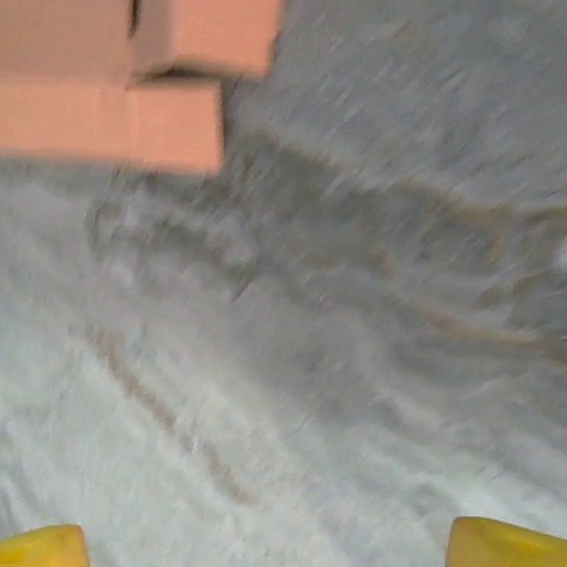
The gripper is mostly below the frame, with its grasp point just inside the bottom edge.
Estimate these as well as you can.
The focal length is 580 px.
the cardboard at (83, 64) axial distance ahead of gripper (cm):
22.0
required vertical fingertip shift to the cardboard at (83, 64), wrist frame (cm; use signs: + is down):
-7.0
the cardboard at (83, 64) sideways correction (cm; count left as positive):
+8.1
